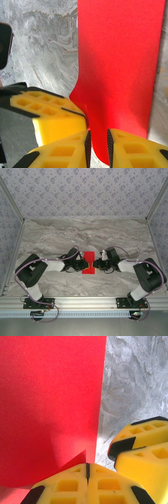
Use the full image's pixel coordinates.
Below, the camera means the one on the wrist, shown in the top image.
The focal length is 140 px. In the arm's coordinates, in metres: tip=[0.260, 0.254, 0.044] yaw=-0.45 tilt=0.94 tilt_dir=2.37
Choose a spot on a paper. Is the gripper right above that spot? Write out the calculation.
Paper: at (120, 59)
Spot straight below the gripper: (127, 123)
Error right in the image: about -0.007 m
Error up in the image: about 0.051 m
Image right, in the arm's axes = (cos(yaw), sin(yaw)) = (cos(-0.45), sin(-0.45)) = (0.900, -0.435)
Image up, in the arm's axes = (-sin(yaw), cos(yaw)) = (0.435, 0.900)
Move = error right * image right + error up * image up = -0.007 * (0.900, -0.435) + 0.051 * (0.435, 0.900) = (0.016, 0.049) m
Target = tip + move = (0.260, 0.254) + (0.016, 0.049) = (0.276, 0.303) m
Distance to move = sqrt(0.016^2 + 0.049^2) = 0.052 m
Lined up (within 0.02 m)? 0.052 >= 0.02, so no
